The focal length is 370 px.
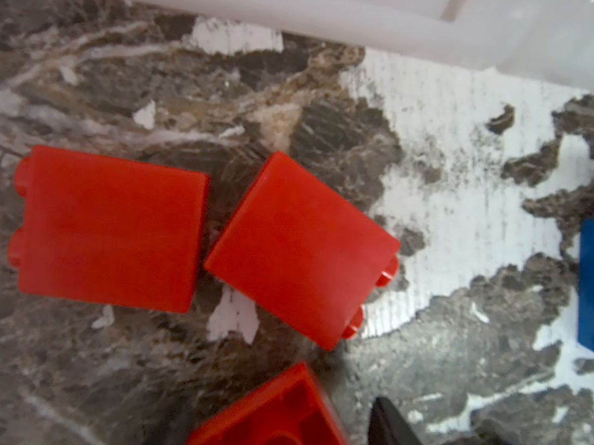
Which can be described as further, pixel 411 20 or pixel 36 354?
pixel 36 354

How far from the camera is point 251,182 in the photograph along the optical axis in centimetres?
10.1

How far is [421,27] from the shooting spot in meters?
0.07

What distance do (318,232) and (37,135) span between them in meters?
0.07

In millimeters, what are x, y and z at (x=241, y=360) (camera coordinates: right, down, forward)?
(-16, 37, 108)

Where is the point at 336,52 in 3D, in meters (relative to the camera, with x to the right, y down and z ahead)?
(0.011, -0.044, 0.100)

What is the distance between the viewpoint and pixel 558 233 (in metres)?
0.12

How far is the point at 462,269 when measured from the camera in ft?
0.38

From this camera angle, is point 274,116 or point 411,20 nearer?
point 411,20

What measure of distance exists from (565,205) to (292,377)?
0.317ft

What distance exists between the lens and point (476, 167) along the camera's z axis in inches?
4.36

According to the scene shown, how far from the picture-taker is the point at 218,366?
0.11m

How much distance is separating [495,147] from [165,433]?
11.2cm

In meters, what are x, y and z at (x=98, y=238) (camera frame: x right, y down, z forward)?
(-0.045, 0.003, 0.082)

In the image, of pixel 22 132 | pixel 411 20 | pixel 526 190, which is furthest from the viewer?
pixel 526 190

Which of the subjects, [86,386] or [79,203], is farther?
[86,386]

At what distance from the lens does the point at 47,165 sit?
3.09 inches

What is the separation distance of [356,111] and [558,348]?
9.7 cm

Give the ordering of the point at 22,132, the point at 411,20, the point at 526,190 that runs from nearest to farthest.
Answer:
the point at 411,20 < the point at 22,132 < the point at 526,190

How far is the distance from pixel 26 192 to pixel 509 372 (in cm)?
14.4

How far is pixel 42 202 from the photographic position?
79 mm

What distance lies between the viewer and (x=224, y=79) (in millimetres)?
96

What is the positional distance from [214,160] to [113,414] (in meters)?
0.07
